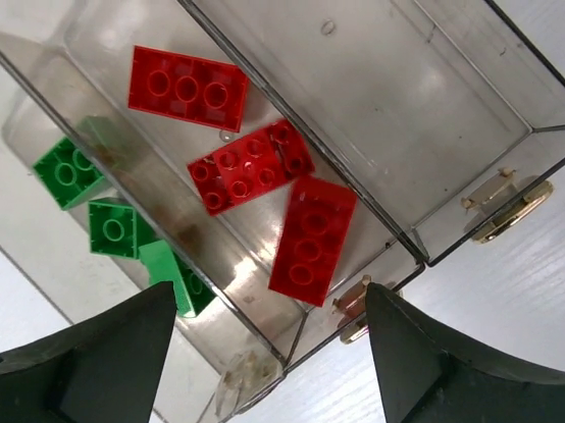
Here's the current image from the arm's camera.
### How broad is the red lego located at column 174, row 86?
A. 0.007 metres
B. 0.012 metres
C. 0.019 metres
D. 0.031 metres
D.

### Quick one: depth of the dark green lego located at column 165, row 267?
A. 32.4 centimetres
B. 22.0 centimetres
B.

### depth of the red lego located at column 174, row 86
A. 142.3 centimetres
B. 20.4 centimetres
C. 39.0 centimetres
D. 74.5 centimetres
B.

